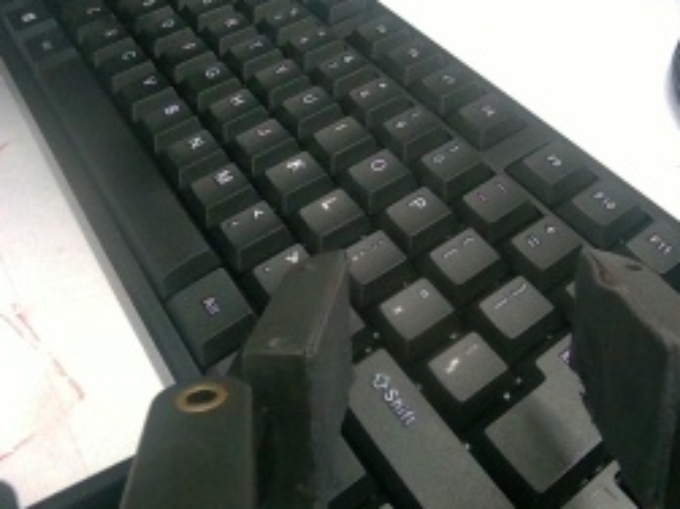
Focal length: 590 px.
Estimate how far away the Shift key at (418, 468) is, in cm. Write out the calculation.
Physical size ≈ 1.7 cm
Opposite edges: (390, 491), (456, 439)
Size in pixels = √((456 − 390)² + (491 − 439)²) = 84 px
Distance from the camera = focal length × physical size ÷ size in pixels = 590 × 1.7 ÷ 84 = 11.9 cm
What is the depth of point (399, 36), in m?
0.21
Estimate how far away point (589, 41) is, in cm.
23.9
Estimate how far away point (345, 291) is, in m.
0.10
